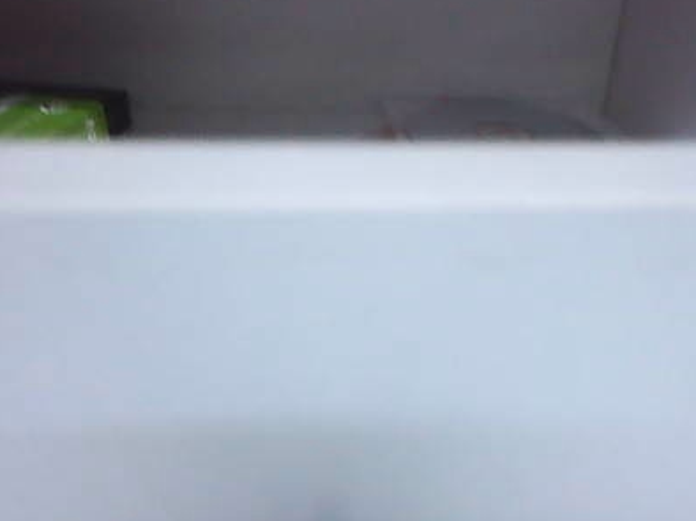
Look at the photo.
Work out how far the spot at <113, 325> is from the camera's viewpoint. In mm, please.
~93 millimetres
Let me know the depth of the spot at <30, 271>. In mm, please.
~90 millimetres
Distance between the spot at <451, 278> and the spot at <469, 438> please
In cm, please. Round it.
~2 centimetres
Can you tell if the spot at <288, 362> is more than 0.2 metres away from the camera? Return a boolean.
False
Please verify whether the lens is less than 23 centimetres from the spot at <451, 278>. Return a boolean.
True
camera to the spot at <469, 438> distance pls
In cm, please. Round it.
~10 centimetres
